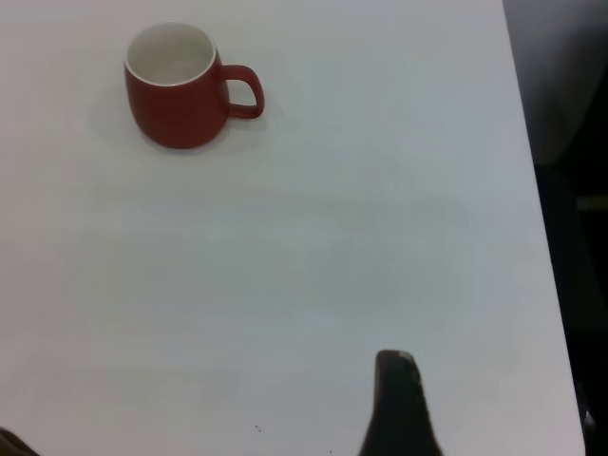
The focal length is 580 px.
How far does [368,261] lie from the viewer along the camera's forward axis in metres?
0.514

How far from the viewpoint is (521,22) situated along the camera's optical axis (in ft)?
2.909

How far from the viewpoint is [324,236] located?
52.5 cm

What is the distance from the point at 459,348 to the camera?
18.85 inches

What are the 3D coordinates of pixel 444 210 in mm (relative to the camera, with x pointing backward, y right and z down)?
(-544, 136, -21)

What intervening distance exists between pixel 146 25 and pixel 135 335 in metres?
0.363

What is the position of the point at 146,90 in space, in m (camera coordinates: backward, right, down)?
(-0.503, -0.131, -0.123)

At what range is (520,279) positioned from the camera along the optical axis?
20.16 inches

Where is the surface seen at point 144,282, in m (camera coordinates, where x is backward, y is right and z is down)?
(-0.495, -0.131, 0.043)

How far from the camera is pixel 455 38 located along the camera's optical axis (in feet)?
2.154

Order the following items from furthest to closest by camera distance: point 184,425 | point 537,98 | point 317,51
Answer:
point 537,98, point 317,51, point 184,425

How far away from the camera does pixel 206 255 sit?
51.0 cm

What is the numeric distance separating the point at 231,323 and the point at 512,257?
257 mm

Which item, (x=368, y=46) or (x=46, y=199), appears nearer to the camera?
(x=46, y=199)

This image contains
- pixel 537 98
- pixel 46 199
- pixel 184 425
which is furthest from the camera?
pixel 537 98

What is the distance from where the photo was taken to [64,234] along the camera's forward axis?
0.514 metres

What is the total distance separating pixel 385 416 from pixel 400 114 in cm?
53.1

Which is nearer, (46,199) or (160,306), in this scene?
(160,306)

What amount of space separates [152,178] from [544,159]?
0.773 m

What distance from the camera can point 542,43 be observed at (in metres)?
0.912

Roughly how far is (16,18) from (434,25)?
0.466m

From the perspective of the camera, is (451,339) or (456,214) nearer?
(451,339)

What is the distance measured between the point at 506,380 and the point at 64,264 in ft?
1.249
